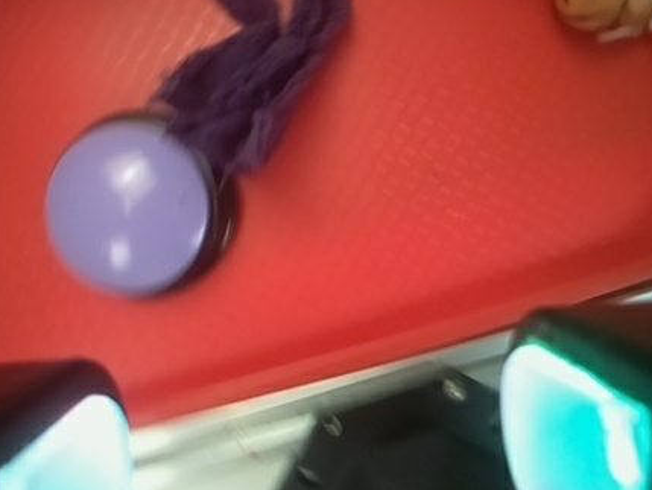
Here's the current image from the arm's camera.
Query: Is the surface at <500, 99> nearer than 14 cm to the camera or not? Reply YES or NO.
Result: NO
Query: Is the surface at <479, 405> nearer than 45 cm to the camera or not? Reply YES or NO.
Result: YES
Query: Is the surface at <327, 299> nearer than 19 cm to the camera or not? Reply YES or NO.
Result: NO
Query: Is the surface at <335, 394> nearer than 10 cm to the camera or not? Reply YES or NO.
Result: NO
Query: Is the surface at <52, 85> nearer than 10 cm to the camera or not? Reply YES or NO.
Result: NO
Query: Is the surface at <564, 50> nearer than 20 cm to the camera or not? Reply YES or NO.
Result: NO
